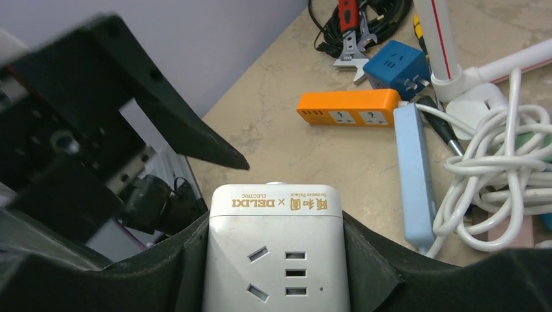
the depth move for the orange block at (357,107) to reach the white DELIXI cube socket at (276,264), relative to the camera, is closer
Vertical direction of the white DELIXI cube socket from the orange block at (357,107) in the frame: down
